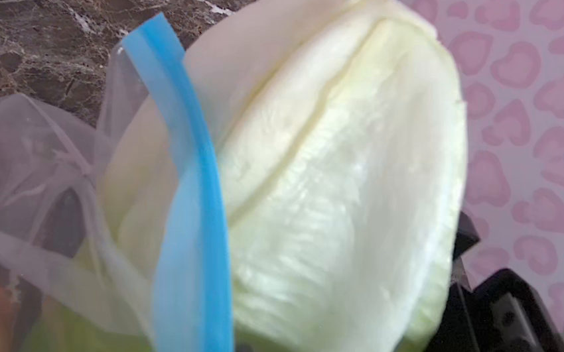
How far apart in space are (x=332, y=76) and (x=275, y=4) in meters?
0.027

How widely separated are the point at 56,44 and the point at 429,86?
13.96 inches

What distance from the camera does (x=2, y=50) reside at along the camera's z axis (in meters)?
0.325

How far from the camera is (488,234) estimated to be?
32.60 inches

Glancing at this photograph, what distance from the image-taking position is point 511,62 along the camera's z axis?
77.8cm

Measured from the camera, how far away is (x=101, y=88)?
382 millimetres

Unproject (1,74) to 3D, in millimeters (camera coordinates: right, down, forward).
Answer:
(-222, -74, 321)

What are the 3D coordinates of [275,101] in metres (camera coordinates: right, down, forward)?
(-0.002, -0.015, 0.095)

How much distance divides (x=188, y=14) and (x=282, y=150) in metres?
0.434

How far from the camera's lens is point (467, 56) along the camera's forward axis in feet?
2.693

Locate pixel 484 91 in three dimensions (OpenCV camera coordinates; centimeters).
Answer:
(34.3, -14.1, 80.9)

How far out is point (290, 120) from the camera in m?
0.096

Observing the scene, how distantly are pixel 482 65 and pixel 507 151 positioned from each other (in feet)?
0.470

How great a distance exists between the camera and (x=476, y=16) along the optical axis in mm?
803

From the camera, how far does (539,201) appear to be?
2.539 ft

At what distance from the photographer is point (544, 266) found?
2.556ft
